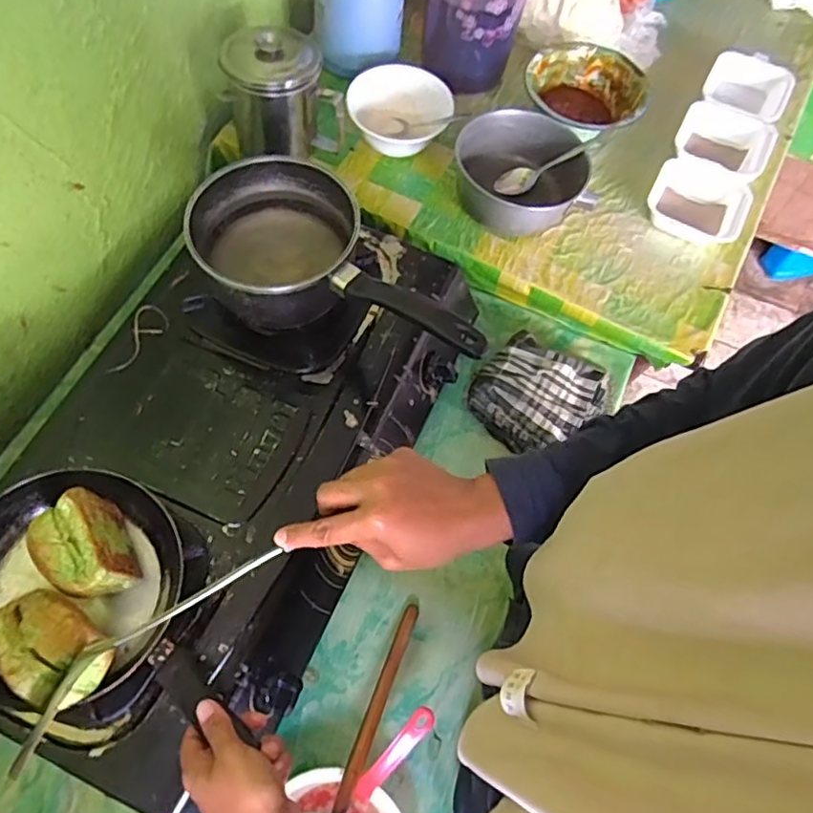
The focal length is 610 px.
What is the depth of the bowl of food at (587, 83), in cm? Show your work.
Endpoints: (525, 83), (648, 83)
True size ≈ 18.9 cm
Size in pixels = 648 − 525 = 123 px
Depth = focal length × true size ÷ size in pixels = 610 × 18.9 ÷ 123 = 93.7 cm
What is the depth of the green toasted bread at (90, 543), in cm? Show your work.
Endpoints: (26, 543), (133, 543)
True size ≈ 9.8 cm
Size in pixels = 133 − 26 = 107 px
Depth = focal length × true size ÷ size in pixels = 610 × 9.8 ÷ 107 = 55.9 cm
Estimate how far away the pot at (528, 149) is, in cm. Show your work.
Endpoints: (454, 166), (591, 166)
True size ≈ 19.5 cm
Size in pixels = 591 − 454 = 137 px
Depth = focal length × true size ÷ size in pixels = 610 × 19.5 ÷ 137 = 86.8 cm
